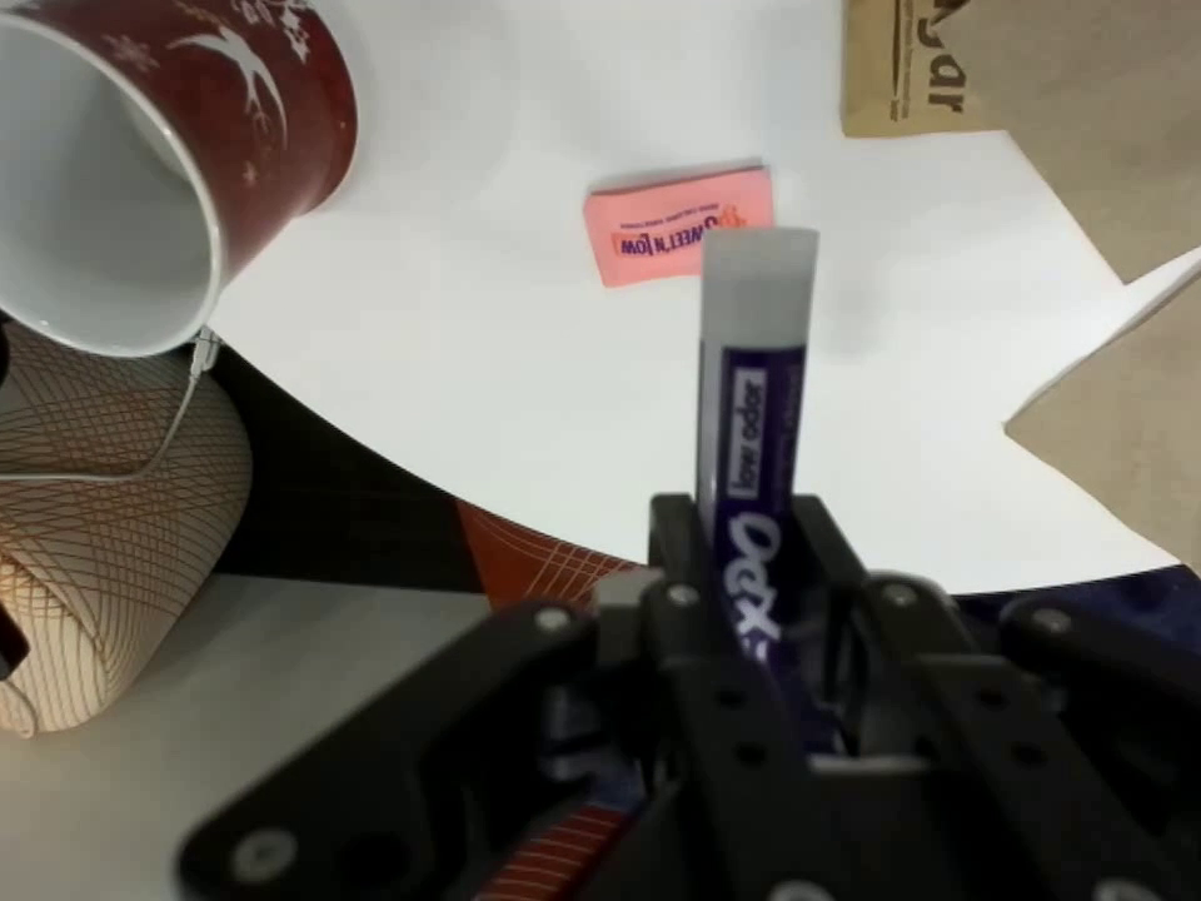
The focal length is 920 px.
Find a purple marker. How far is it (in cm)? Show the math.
Pixel: (757, 279)
Opposite edges: (698, 448), (794, 452)
Size in the image = √((794 − 698)² + (452 − 448)²) = 96 px
Real size ≈ 1.6 cm
Distance = focal length × real size / size in the image = 920 × 1.6 / 96 = 15.3 cm
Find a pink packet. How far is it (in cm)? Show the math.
Pixel: (652, 220)
Opposite edges: (591, 242), (774, 213)
Size in the image = √((774 − 591)² + (242 − 213)²) = 185 px
Real size ≈ 6.1 cm
Distance = focal length × real size / size in the image = 920 × 6.1 / 185 = 30.3 cm
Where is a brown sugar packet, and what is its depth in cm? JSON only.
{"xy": [907, 89], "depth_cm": 26.4}
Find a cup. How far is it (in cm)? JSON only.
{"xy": [118, 133], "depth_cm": 30.5}
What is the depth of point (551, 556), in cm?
83.8
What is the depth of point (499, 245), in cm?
32.1
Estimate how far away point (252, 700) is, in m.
1.38
